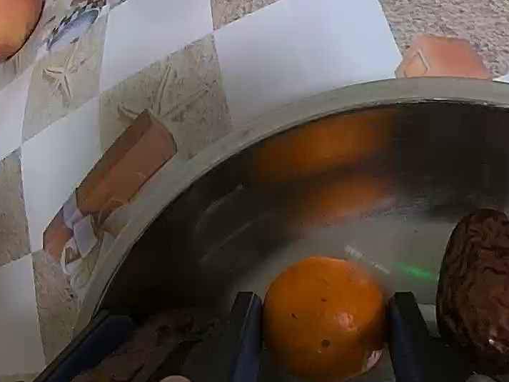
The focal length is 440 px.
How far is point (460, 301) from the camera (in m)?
0.103
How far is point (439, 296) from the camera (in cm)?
11.0
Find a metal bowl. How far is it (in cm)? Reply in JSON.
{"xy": [366, 174], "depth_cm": 13.1}
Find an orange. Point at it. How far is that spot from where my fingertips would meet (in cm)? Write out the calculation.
Where the fingertips would meet: at (323, 313), depth ≈ 12.9 cm
Orange: at (323, 319), depth ≈ 10.8 cm
Ahead = object depth - fingertip depth = 10.8 - 12.9 = -2.1 cm
Right of the fingertips ≈ 0.0 cm
Down from the fingertips ≈ -0.5 cm
Total distance = sqrt(ahead^2 + right^2 + down^2) = sqrt((-2.1)^2 + 0.0^2 + (-0.5)^2) = 2.2 cm
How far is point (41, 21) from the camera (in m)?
0.245
